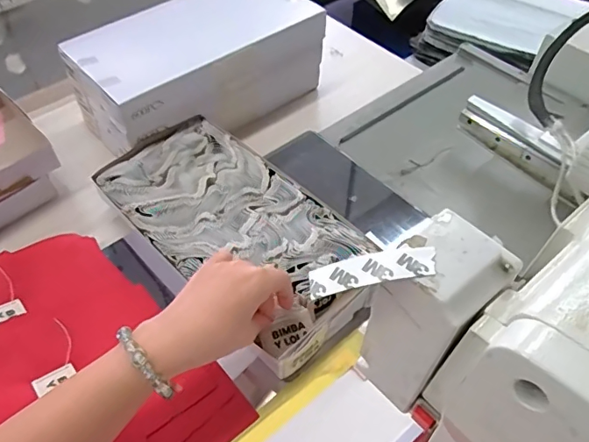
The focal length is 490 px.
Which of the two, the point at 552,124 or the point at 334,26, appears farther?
the point at 334,26

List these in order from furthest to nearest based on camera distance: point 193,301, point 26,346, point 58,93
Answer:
point 58,93, point 26,346, point 193,301

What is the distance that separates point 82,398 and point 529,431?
0.272 metres

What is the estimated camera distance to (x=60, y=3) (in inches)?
39.33

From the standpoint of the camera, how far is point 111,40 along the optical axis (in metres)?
0.611

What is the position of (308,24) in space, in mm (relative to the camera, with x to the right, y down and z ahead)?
(18, -252, 641)

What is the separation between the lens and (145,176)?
1.810 ft

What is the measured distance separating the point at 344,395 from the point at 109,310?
0.240 m

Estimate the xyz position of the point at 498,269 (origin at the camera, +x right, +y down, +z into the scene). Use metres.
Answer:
(0.092, 0.022, 0.226)

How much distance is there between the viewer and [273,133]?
2.245ft

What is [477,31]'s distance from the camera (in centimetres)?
92.3

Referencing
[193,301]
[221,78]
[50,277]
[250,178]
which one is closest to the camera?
[193,301]

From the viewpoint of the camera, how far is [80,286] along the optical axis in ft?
1.564

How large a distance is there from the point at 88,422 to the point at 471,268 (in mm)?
267

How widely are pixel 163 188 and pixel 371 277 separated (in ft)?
1.211

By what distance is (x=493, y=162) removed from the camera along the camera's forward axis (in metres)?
0.603

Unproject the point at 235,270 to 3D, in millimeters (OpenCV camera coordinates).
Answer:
(-47, 39, 381)

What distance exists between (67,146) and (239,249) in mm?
355

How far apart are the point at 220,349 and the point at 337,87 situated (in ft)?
1.704

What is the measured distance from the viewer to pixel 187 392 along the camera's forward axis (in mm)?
419

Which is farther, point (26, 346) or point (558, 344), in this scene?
point (26, 346)

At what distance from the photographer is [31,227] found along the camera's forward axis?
1.839ft

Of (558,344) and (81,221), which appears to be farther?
(81,221)
